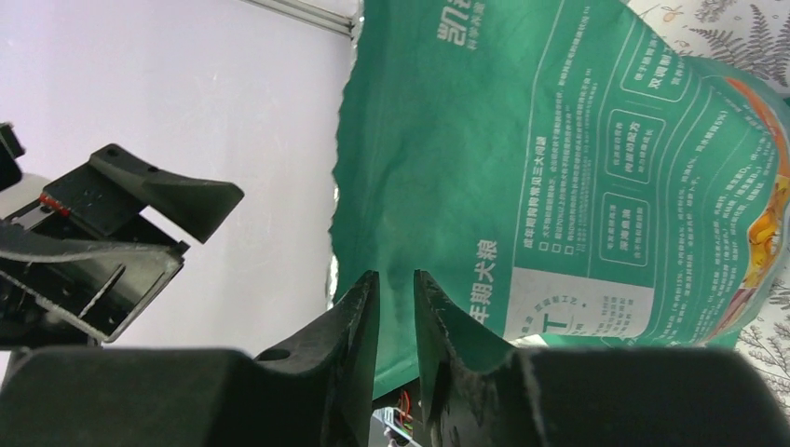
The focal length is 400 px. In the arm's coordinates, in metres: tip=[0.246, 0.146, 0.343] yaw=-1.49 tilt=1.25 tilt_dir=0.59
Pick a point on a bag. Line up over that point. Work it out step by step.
Bag: pixel (564, 168)
Where the gripper would land: (396, 277)
Gap right in the picture ≈ 0.037 m
Gap up in the picture ≈ 0.040 m
Picture right, in the arm's axes = (cos(yaw), sin(yaw)) = (cos(-1.49), sin(-1.49)) = (0.081, -0.997)
Picture up, in the arm's axes = (-sin(yaw), cos(yaw)) = (0.997, 0.081)
Move = gap right × picture right + gap up × picture up = 0.037 × (0.081, -0.997) + 0.040 × (0.997, 0.081) = (0.043, -0.034) m
Goal = tip + move = (0.246, 0.146) + (0.043, -0.034) = (0.289, 0.112) m
Length of the move = √(0.043² + (-0.034)²) = 0.055 m
Already lined up (within 0.02 m)? 0.055 ≥ 0.02, so no
